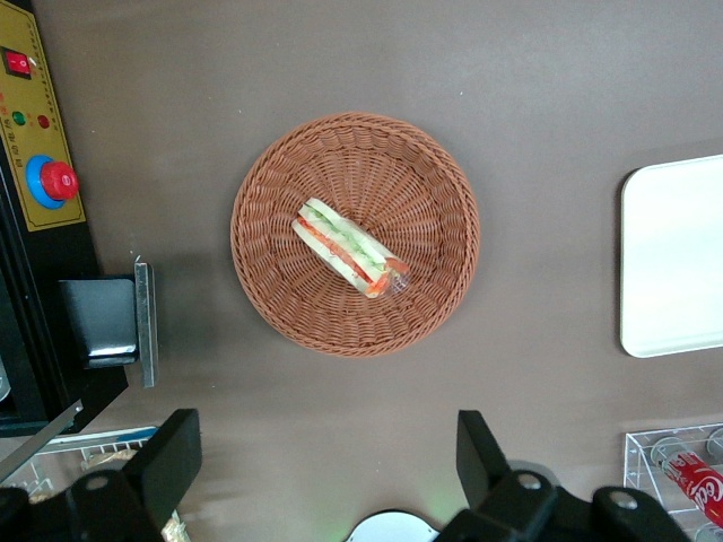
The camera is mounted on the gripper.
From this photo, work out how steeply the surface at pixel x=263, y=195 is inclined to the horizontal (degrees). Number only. 61
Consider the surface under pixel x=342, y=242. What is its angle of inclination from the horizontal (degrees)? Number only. 47
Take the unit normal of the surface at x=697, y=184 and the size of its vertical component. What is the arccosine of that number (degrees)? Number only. 1
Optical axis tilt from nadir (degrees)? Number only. 16
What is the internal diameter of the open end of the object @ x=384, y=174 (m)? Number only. 0.273
